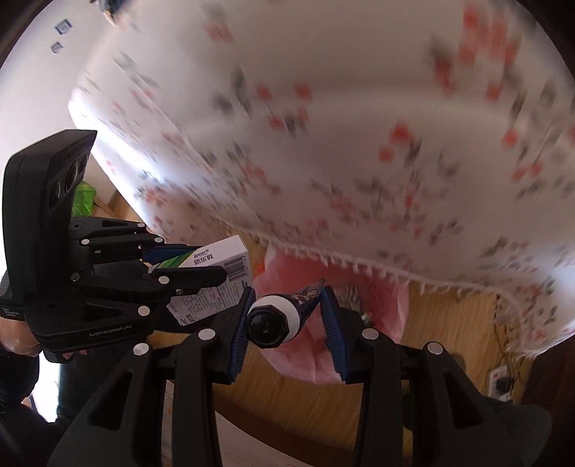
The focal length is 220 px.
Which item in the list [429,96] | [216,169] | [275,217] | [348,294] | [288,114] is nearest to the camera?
[429,96]

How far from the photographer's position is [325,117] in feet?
0.382

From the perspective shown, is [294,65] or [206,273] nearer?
[294,65]

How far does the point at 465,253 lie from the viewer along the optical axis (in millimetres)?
170

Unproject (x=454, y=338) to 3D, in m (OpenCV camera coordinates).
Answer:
(0.510, 0.296, 0.468)

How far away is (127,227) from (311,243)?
0.840 ft

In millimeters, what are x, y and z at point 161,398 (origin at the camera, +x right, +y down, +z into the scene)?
(-46, 59, 57)

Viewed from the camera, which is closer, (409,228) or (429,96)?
(429,96)

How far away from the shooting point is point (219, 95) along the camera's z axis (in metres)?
0.127

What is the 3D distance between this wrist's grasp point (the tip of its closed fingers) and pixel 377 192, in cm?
10.7

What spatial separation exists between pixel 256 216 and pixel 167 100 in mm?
211

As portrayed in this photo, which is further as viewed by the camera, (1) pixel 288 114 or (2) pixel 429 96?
(1) pixel 288 114

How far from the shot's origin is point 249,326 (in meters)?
0.087

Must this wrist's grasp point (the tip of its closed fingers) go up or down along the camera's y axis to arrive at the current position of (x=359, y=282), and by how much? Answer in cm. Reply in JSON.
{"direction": "down", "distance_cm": 7.9}

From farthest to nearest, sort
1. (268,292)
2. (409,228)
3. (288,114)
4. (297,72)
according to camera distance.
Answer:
1. (268,292)
2. (409,228)
3. (288,114)
4. (297,72)

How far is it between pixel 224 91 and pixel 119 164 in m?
0.349

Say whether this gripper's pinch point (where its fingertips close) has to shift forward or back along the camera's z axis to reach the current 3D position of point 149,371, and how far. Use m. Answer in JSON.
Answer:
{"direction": "back", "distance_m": 0.074}

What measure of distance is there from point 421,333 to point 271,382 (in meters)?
0.483

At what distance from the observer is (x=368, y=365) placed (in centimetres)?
6.5

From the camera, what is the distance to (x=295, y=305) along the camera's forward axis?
9.4 cm

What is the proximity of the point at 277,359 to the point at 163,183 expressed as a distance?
15.78 inches

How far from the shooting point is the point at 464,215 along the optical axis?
5.03 inches

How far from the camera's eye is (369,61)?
7.1 centimetres

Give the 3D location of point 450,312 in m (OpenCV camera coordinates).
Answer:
(0.503, 0.221, 0.506)

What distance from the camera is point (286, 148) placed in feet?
0.526

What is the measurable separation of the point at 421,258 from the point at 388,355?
0.678 ft

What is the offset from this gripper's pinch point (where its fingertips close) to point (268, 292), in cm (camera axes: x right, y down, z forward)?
(-3.6, 7.8, 33.5)
